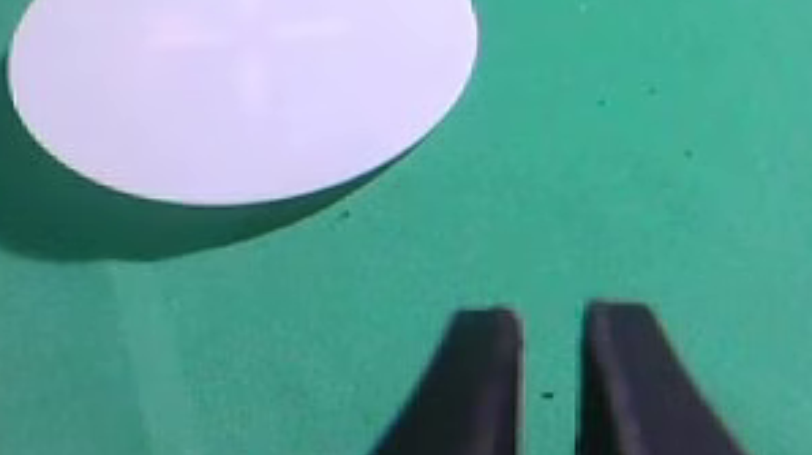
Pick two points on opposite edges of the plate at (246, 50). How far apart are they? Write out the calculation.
Physical size ≈ 11.7 cm
Opposite edges: (9, 70), (477, 37)
Size in pixels = √((477 − 9)² + (70 − 37)²) = 469 px
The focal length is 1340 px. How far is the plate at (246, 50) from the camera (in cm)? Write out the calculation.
Depth = focal length × physical size ÷ size in pixels = 1340 × 11.7 ÷ 469 = 33.4 cm
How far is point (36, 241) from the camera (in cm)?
31.0
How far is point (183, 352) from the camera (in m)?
0.281
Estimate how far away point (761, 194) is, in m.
0.297
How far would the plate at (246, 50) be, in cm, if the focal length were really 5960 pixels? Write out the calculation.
Depth = focal length × physical size ÷ size in pixels = 5960 × 11.7 ÷ 469 = 148.7 cm
